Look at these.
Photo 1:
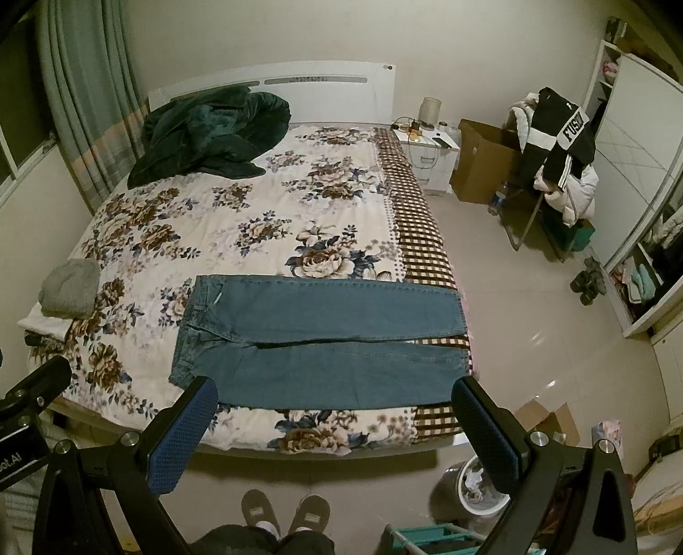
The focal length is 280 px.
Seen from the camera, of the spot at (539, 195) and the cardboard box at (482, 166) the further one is the cardboard box at (482, 166).
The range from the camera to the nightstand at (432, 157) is 176 cm.
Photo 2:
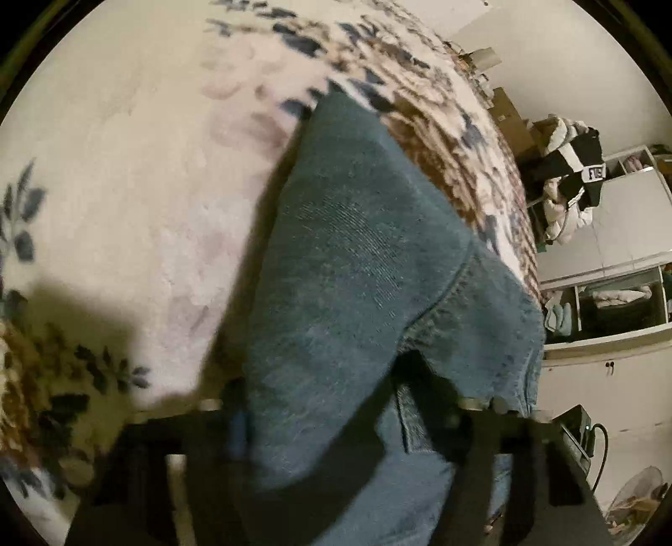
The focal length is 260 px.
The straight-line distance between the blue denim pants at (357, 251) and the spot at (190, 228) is 7 cm.
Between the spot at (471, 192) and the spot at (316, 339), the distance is 23 cm.
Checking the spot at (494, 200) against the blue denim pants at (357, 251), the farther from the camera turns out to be the spot at (494, 200).
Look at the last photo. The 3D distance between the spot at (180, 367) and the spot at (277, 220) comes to 7 cm.
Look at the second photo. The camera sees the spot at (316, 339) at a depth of 9 cm.
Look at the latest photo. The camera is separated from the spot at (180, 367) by 8 cm.
